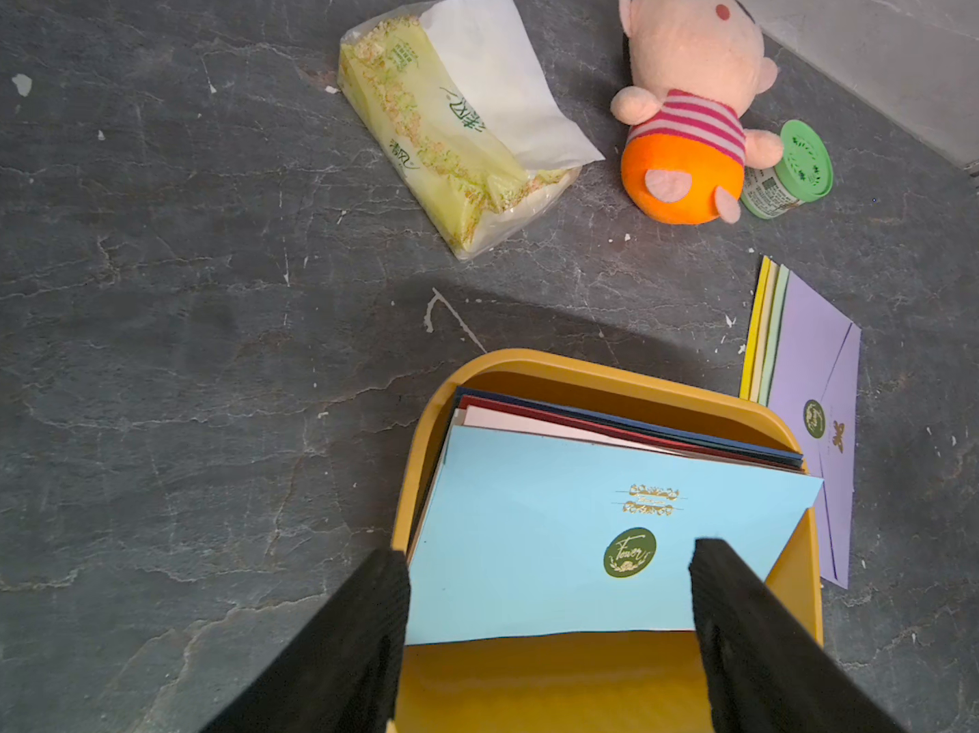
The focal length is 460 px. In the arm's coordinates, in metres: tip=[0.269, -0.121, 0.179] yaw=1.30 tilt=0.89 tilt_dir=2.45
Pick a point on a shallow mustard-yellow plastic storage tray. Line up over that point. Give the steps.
Shallow mustard-yellow plastic storage tray: pixel (578, 372)
Where the gripper would land: (426, 525)
Gap right in the image ≈ 0.065 m
Gap up in the image ≈ 0.064 m
Image right, in the arm's axes = (cos(yaw), sin(yaw)) = (cos(1.30), sin(1.30)) = (0.267, 0.964)
Image up, in the arm's axes = (-sin(yaw), cos(yaw)) = (-0.964, 0.267)
Move = gap right × image right + gap up × image up = 0.065 × (0.267, 0.964) + 0.064 × (-0.964, 0.267) = (-0.044, 0.080) m
New position = tip + move = (0.269, -0.121) + (-0.044, 0.080) = (0.225, -0.041) m
Length of the move = √((-0.044)² + 0.080²) = 0.091 m
Lined up to begin with (within 0.02 m)? 0.091 ≥ 0.02, so no
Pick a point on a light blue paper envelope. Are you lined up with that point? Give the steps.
Light blue paper envelope: pixel (535, 527)
Where the gripper would land: (426, 525)
Gap right in the image ≈ 0.050 m
Gap up in the image ≈ -0.003 m
Image right, in the arm's axes = (cos(yaw), sin(yaw)) = (cos(1.30), sin(1.30)) = (0.267, 0.964)
Image up, in the arm's axes = (-sin(yaw), cos(yaw)) = (-0.964, 0.267)
Move = gap right × image right + gap up × image up = 0.050 × (0.267, 0.964) + (-0.003) × (-0.964, 0.267) = (0.016, 0.047) m
New position = tip + move = (0.269, -0.121) + (0.016, 0.047) = (0.285, -0.074) m
Length of the move = √(0.016² + 0.047²) = 0.050 m
Lined up (within 0.02 m)? 0.050 ≥ 0.02, so no
